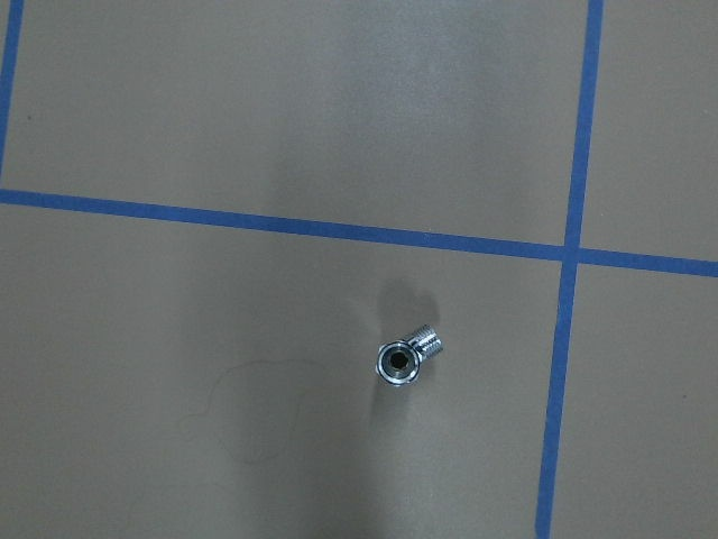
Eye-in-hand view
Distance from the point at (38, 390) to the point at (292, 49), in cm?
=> Close to 29.3 cm.
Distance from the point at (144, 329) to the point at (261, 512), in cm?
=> Close to 14.7 cm.
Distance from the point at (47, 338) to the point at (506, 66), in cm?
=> Close to 36.4 cm.
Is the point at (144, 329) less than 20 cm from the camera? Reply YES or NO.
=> NO.
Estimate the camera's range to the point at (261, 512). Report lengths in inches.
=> Estimated at 13.7 in.
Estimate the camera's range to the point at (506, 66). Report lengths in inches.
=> 13.6 in or so.
